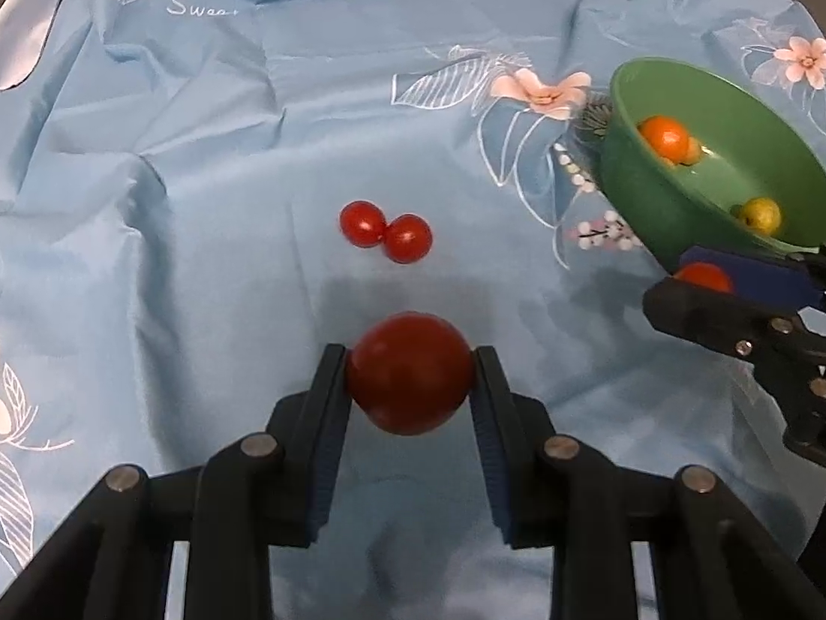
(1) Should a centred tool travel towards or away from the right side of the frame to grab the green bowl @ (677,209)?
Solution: Towards.
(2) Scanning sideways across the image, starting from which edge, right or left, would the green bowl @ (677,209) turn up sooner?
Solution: Right.
